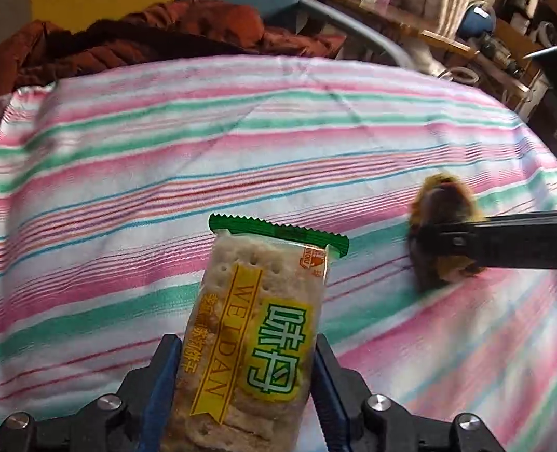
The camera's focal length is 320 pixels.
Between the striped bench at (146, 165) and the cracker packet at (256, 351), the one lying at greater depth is the striped bench.
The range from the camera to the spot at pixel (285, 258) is 12.0 cm.
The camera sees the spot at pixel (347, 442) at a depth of 6.4 cm.
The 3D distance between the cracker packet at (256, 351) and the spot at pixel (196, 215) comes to 11.2 cm.
